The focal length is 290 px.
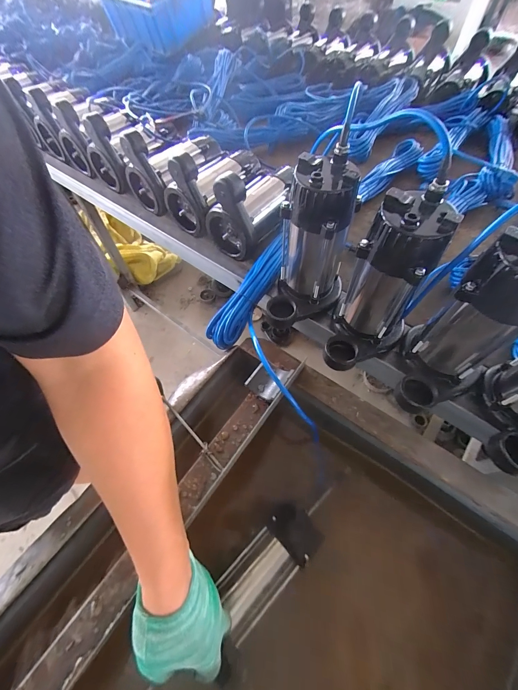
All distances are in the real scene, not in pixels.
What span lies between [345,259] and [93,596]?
0.697 metres

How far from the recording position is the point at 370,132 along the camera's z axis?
755 mm

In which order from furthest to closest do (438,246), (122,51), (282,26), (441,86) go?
(122,51) → (282,26) → (441,86) → (438,246)

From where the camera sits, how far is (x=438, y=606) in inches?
17.47

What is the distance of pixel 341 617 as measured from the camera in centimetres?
45.6

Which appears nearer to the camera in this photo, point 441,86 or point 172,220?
point 172,220

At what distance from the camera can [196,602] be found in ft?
0.958

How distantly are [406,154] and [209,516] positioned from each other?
964 mm

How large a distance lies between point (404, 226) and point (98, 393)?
1.132 ft

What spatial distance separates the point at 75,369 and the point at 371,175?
2.448ft

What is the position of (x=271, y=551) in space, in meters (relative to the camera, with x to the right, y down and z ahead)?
(0.021, 0.333, 0.463)

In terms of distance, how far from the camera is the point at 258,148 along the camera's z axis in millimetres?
881

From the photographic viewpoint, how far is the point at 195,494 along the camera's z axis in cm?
39.3

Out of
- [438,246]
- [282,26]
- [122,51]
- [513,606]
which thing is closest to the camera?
[438,246]

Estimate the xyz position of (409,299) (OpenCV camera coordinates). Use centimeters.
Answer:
(21.1, -6.4, 40.3)

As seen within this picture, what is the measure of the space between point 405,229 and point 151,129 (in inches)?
29.13

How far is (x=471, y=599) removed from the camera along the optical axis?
436 mm

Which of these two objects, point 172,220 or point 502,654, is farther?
point 172,220

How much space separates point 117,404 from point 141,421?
1.03 inches

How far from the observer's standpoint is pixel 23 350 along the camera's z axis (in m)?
0.198

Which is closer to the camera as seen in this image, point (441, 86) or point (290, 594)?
point (290, 594)

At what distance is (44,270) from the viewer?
0.557 ft

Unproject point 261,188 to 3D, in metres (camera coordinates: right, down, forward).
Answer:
(0.006, -0.344, 0.631)
